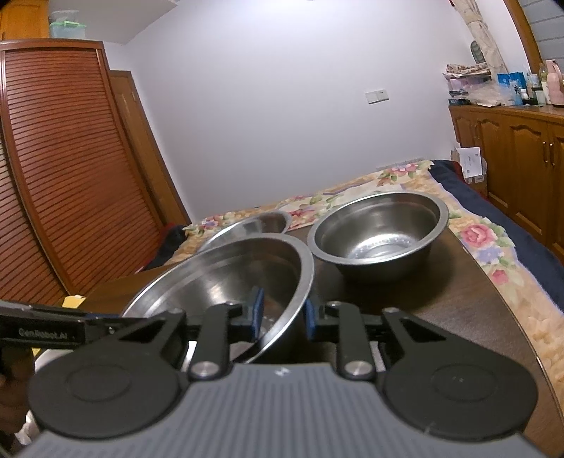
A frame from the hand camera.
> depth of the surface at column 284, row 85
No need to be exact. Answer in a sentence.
It's roughly 6 ft from the lens.
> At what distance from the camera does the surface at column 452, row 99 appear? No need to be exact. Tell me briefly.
Roughly 5 ft from the viewpoint.
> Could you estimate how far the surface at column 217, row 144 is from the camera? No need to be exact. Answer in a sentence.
It's about 7 ft away.
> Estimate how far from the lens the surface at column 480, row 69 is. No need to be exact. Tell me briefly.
Roughly 4 ft from the viewpoint.
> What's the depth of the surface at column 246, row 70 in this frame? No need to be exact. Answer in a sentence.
I'd estimate 6 ft.
